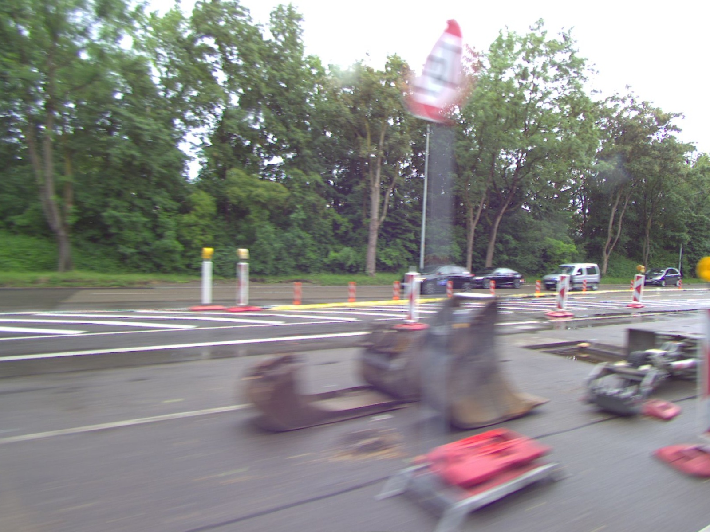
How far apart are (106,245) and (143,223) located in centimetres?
190

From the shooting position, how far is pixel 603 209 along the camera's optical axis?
42134 mm

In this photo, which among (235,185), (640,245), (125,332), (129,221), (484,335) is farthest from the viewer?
(640,245)

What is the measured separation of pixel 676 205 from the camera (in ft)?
135

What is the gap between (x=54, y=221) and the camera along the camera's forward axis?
1943 cm

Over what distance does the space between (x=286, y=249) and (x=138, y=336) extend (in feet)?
58.1

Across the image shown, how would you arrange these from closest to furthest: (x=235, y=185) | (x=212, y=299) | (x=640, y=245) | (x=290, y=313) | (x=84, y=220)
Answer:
(x=290, y=313), (x=212, y=299), (x=235, y=185), (x=84, y=220), (x=640, y=245)

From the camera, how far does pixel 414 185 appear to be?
31.3 meters

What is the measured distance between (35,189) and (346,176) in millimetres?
19491

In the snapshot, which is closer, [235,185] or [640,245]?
[235,185]

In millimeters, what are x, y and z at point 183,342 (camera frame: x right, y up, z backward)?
(-2967, -1268, -7758)

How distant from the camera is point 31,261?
1983 cm

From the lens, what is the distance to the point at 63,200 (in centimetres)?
1983

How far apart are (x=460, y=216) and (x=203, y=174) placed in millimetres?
20372

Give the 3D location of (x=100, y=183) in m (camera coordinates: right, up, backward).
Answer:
(-11.64, 3.62, -20.82)

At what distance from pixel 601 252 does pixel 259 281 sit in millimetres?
32351

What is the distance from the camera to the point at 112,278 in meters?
19.9

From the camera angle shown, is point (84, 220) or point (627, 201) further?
point (627, 201)

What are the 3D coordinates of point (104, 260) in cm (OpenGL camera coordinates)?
(-1161, 24, -2112)

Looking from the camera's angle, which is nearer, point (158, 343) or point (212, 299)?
point (158, 343)

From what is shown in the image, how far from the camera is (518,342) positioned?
27.2ft

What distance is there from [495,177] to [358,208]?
12753mm

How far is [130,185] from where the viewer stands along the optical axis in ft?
70.7
